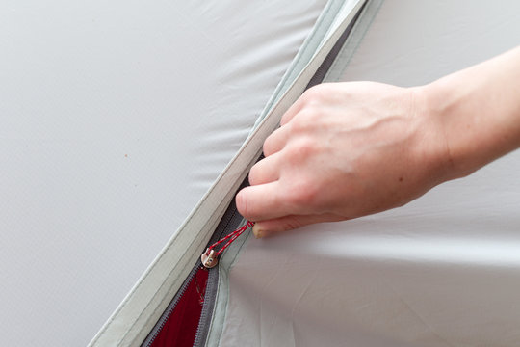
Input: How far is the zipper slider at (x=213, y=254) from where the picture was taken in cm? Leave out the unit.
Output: 35.0
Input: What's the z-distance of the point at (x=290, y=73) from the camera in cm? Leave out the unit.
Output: 36.1
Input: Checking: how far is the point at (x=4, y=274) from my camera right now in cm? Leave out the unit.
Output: 32.0
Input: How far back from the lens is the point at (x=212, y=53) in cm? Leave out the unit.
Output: 35.1
